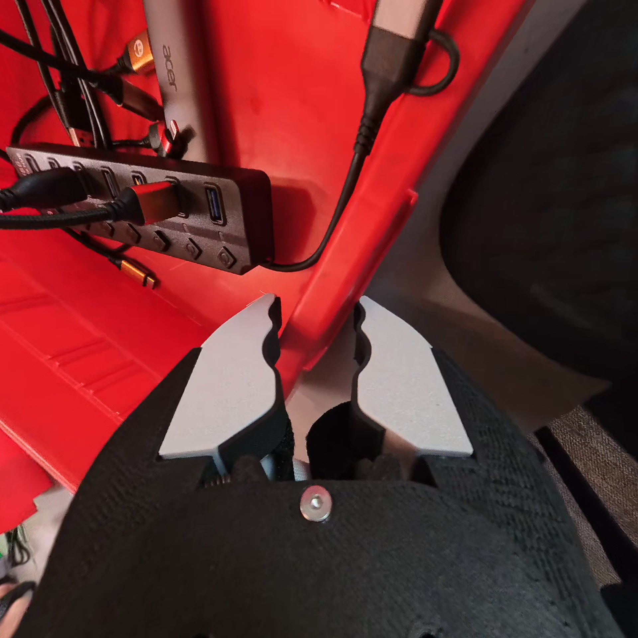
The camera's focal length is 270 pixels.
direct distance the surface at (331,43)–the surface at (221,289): 14.2cm.
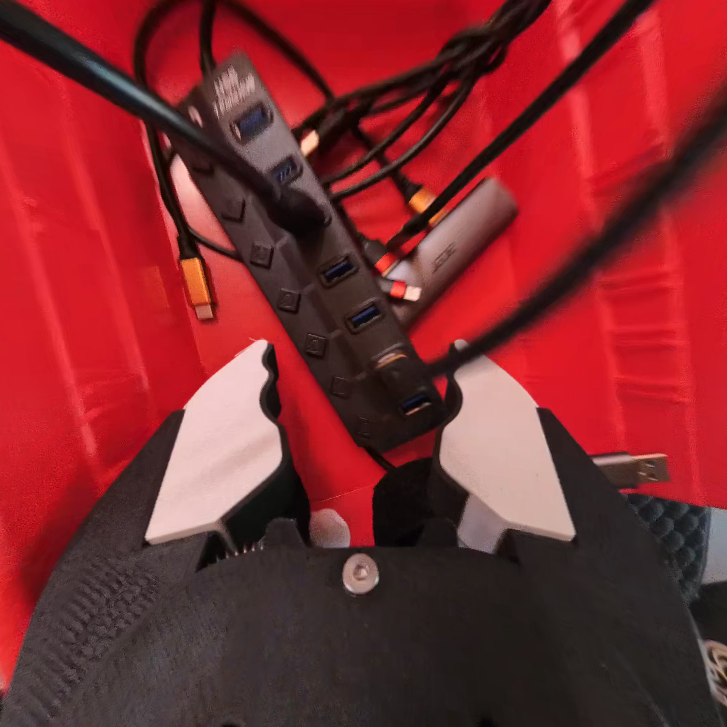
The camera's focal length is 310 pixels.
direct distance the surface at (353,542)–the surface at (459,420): 12.2cm.
